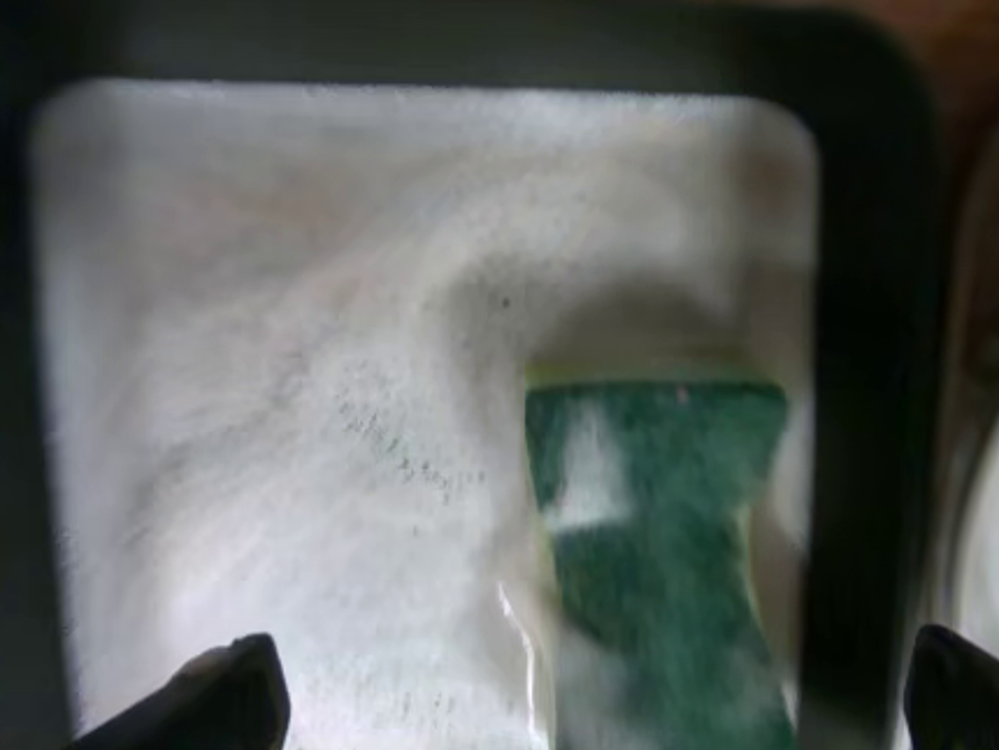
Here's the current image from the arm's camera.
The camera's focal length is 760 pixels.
**Question:** How far does the hand need to go straight ahead to be even with the green sponge @ (649, 449)?
(A) 16 mm
(B) 31 mm
(C) 8 mm
(D) 60 mm
**Answer:** (D)

**Question:** Camera view: the green sponge @ (649, 449) left or right of the gripper?
(A) right
(B) left
**Answer:** (A)

